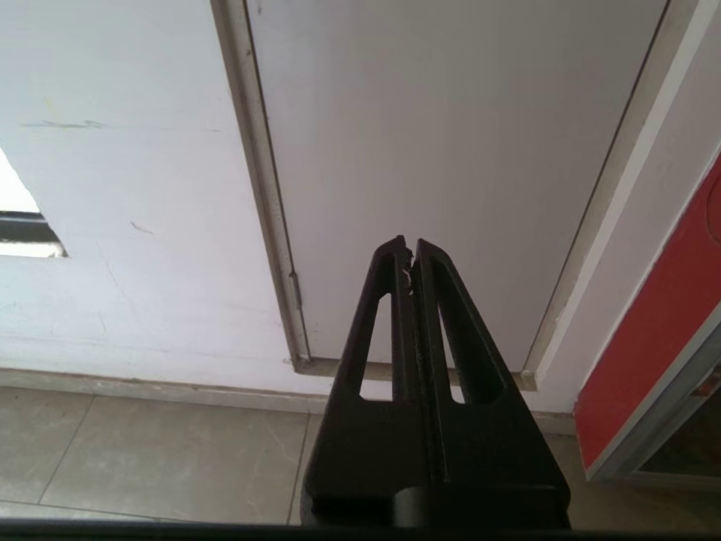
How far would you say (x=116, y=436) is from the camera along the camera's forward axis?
124.7 cm

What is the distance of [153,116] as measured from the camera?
71.0 centimetres

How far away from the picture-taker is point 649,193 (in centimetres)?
69.9

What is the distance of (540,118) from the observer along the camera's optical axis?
67.3cm

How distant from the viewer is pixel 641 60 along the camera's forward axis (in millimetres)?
604

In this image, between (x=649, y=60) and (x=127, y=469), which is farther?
(x=127, y=469)

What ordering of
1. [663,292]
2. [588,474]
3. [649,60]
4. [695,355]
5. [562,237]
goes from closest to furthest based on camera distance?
[649,60] → [695,355] → [663,292] → [562,237] → [588,474]

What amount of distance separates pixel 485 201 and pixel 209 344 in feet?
2.282

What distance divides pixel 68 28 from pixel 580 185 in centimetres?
74.3

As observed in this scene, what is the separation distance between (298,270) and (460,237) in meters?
0.316

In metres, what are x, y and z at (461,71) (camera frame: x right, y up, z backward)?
(0.133, 0.262, -0.638)

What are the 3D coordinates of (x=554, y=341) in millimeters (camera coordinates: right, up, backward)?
(397, -144, -985)

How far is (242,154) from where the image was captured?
2.414ft

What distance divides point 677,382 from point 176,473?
3.528ft

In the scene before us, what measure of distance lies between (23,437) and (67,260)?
61.1cm

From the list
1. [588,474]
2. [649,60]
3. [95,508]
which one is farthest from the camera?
[95,508]

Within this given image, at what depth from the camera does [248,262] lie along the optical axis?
906mm

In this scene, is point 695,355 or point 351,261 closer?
point 695,355

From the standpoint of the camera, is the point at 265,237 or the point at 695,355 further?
the point at 265,237

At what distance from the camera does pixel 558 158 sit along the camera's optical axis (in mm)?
714

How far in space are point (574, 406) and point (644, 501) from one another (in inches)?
10.85

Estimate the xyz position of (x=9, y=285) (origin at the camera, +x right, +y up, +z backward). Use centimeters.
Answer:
(-74.6, -3.1, -104.2)

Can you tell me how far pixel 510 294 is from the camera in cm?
93.3
